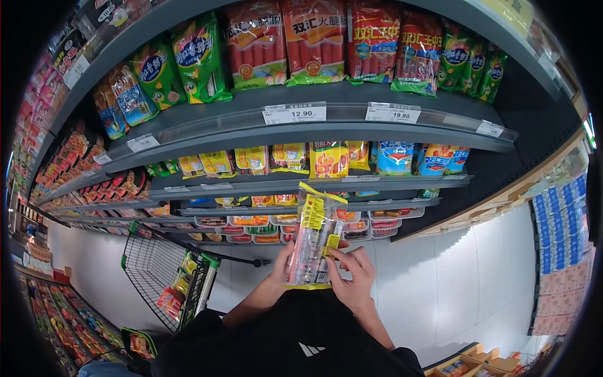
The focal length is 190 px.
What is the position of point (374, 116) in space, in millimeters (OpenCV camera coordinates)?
(116, -134, 288)

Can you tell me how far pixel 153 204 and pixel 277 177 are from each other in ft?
1.873

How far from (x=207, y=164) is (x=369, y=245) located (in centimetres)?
138.4

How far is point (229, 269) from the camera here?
145.6cm

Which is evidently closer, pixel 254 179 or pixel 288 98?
pixel 288 98

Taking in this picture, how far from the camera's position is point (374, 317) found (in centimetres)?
33.6

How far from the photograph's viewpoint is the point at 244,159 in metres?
0.515

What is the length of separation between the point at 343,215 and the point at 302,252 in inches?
4.18

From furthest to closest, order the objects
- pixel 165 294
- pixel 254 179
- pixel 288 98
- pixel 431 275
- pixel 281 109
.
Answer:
pixel 431 275 → pixel 165 294 → pixel 254 179 → pixel 288 98 → pixel 281 109

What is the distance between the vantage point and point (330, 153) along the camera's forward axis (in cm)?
49.5

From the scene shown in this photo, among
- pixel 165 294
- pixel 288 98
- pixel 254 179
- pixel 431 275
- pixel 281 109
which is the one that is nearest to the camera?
pixel 281 109

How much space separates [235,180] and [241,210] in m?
0.227

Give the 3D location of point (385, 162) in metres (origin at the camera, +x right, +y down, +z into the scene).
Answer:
(0.219, -0.094, 0.485)

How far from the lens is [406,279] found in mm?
1333

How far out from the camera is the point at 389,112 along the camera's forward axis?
27.6 cm

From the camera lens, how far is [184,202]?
30.80 inches

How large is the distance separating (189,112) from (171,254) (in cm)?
114.8

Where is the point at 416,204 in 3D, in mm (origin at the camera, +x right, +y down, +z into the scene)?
(464, 29, 712)

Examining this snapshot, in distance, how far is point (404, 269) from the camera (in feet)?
4.527

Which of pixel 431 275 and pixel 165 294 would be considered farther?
pixel 431 275

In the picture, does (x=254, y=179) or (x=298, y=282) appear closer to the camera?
(x=298, y=282)

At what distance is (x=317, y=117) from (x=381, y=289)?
1.469 meters

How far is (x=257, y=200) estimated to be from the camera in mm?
720
